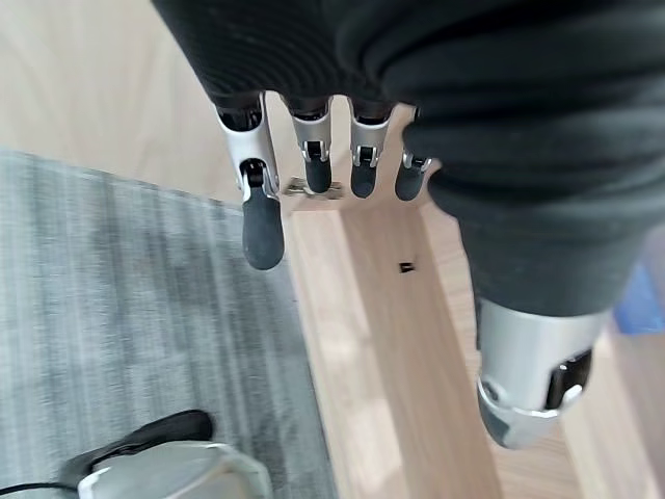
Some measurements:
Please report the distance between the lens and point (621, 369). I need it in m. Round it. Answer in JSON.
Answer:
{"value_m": 0.29}
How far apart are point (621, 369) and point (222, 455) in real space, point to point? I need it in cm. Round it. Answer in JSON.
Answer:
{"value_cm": 35}
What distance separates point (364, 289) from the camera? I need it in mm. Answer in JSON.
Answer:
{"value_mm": 615}
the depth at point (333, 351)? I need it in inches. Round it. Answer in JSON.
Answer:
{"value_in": 22}
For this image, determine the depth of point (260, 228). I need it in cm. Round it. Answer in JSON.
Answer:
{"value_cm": 12}
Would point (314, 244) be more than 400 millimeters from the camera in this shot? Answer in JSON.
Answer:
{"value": true}
